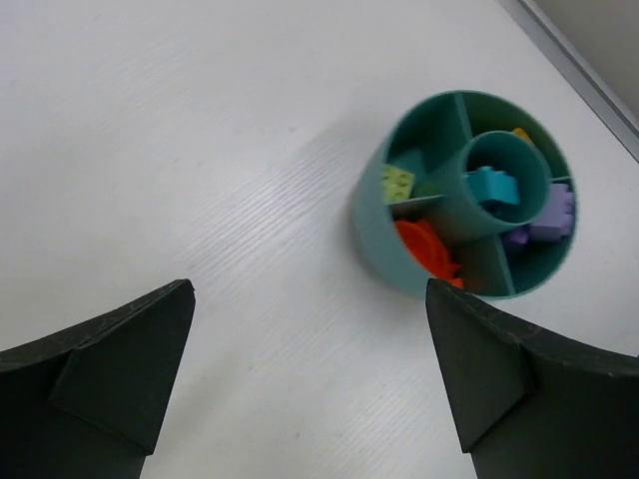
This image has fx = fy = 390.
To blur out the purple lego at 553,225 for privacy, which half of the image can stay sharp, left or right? left
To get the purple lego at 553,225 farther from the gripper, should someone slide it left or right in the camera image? right
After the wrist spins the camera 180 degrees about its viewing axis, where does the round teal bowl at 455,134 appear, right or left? left
